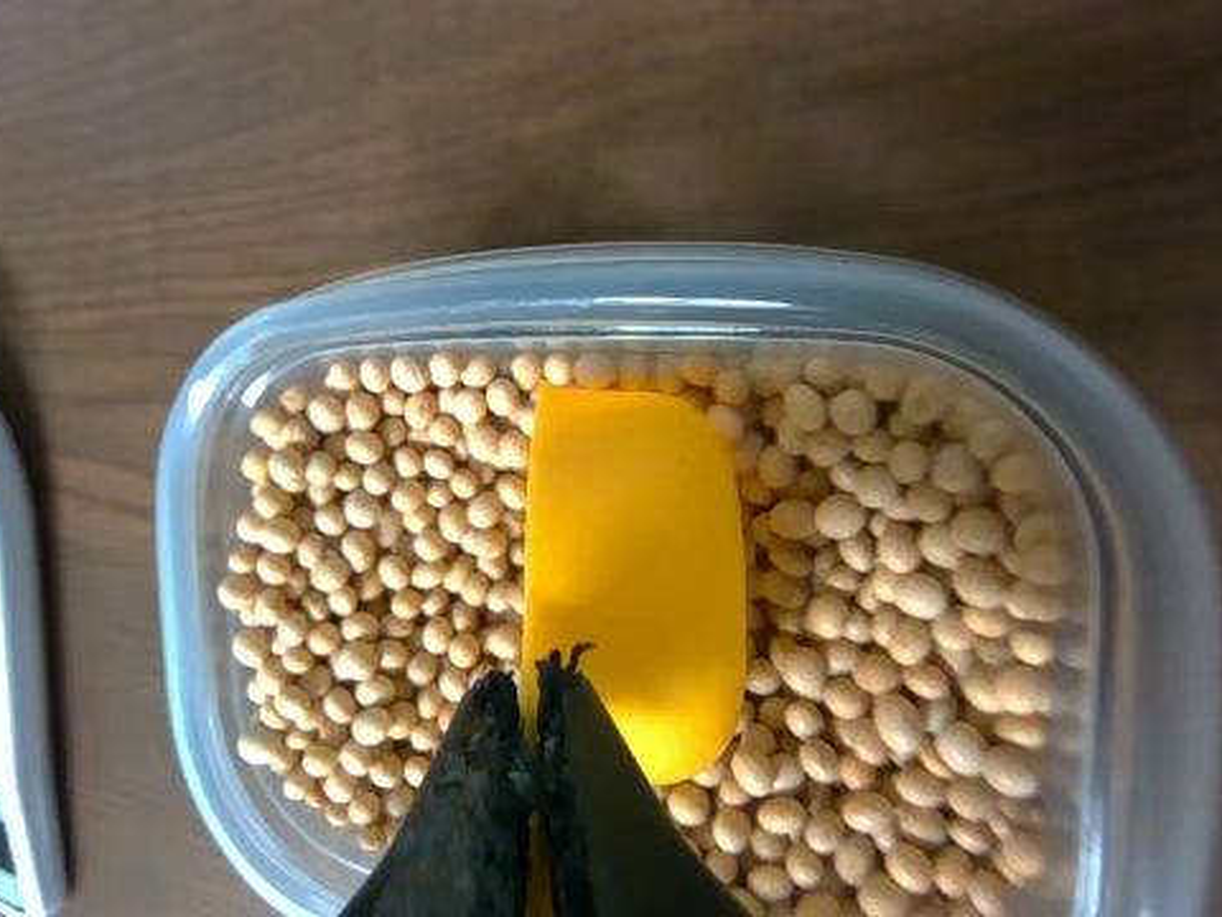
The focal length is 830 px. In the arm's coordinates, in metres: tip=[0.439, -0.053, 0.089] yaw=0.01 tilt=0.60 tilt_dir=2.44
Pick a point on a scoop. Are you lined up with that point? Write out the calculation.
Scoop: at (632, 538)
Where the gripper would land, going straight down: (715, 591)
Offset right in the image: about 0.007 m (as if seen from straight overhead; perspective puts the point's pixel left of the landing spot)
Offset up in the image: about 0.022 m
Image right, in the arm's axes = (cos(yaw), sin(yaw)) = (cos(0.01), sin(0.01)) = (1.000, 0.010)
Image up, in the arm's axes = (-sin(yaw), cos(yaw)) = (-0.010, 1.000)
Move = offset right * image right + offset up * image up = 0.007 * (1.000, 0.010) + 0.022 * (-0.010, 1.000) = (0.007, 0.022) m
Goal = tip + move = (0.439, -0.053) + (0.007, 0.022) = (0.446, -0.031) m
Length of the move = sqrt(0.007^2 + 0.022^2) = 0.023 m
Lined up (within 0.02 m)? 0.023 >= 0.02, so no
